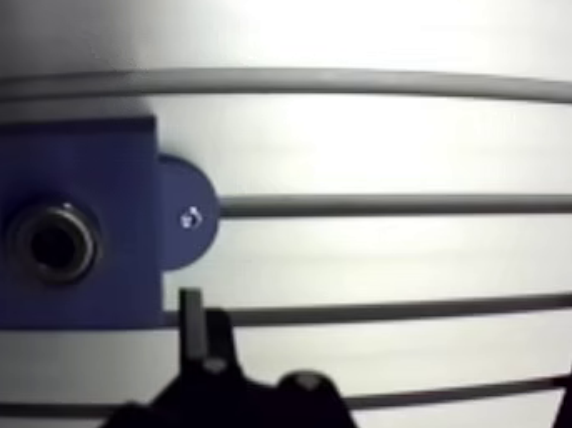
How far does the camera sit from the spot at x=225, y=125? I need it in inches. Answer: 9.4 inches.
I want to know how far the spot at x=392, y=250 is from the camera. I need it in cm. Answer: 26.8 centimeters.
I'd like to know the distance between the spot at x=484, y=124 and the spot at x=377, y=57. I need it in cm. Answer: 5.5 centimeters.
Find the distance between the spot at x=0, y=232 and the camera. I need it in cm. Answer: 21.3 centimeters.
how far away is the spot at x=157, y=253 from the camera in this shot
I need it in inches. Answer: 8.9 inches.
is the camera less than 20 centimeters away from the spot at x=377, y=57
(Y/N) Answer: N.
